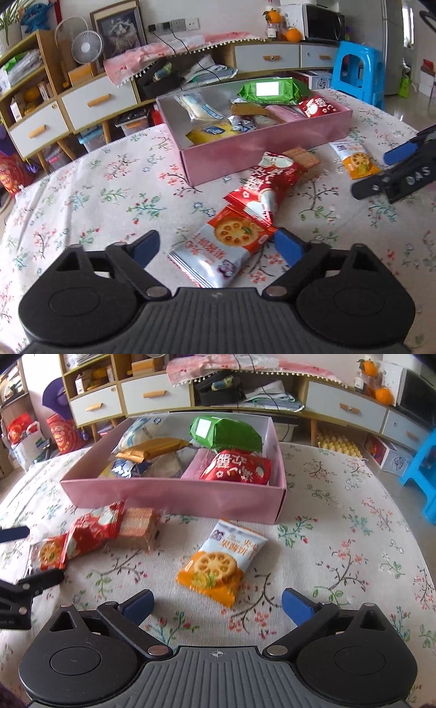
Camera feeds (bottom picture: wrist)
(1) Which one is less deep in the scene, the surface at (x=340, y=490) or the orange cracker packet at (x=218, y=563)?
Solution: The orange cracker packet at (x=218, y=563).
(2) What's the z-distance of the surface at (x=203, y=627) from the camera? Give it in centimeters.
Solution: 13.6 cm.
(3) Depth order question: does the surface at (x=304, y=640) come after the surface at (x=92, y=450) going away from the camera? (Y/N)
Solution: N.
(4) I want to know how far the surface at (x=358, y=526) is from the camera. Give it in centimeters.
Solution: 18.9 cm.
